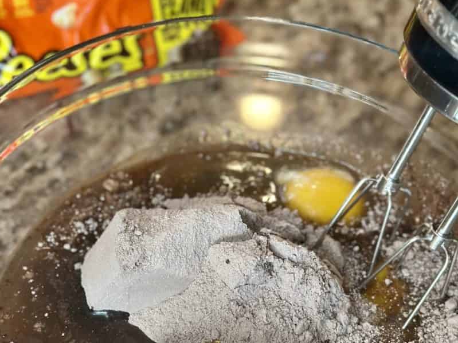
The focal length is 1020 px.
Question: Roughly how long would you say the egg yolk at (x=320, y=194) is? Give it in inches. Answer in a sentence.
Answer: The longest visible dimension of the egg yolk at (x=320, y=194) is 1.7 in.

